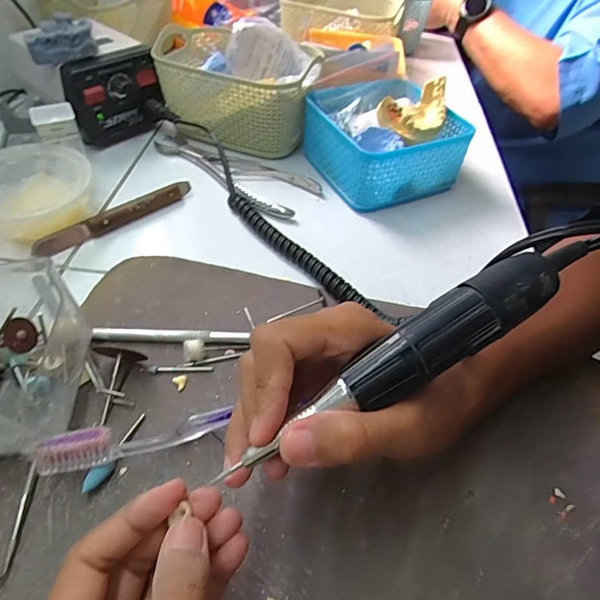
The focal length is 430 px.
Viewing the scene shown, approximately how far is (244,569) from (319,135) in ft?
1.230

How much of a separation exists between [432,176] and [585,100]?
0.458 metres

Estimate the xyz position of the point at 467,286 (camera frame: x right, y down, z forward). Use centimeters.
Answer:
(7.4, -0.6, 19.0)

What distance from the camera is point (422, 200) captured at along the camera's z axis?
0.433 m

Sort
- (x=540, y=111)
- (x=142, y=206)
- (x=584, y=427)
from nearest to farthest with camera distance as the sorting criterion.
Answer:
(x=584, y=427), (x=142, y=206), (x=540, y=111)

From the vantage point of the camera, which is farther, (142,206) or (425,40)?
(425,40)

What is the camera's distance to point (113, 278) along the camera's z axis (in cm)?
34.2

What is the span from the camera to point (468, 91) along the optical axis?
69.4 centimetres

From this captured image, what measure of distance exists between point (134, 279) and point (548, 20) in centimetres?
91.9

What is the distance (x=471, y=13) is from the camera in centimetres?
71.5

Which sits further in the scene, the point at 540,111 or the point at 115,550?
the point at 540,111

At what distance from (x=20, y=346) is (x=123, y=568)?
0.158 metres

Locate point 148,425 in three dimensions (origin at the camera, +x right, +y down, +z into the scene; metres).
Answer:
(-0.091, 0.076, 0.259)

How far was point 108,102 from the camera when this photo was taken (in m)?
0.439

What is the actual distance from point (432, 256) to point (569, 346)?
0.128m

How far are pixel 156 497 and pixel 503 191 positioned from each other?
43.5 centimetres

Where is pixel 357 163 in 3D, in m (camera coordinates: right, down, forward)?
(0.052, -0.122, 0.384)

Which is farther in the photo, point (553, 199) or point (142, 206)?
point (553, 199)

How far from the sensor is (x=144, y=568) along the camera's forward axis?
18.4cm

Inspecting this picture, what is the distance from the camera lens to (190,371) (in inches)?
11.27

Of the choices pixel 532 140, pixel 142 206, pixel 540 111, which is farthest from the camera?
pixel 532 140

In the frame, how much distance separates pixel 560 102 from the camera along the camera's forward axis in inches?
26.93

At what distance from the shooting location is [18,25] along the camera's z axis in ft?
1.686
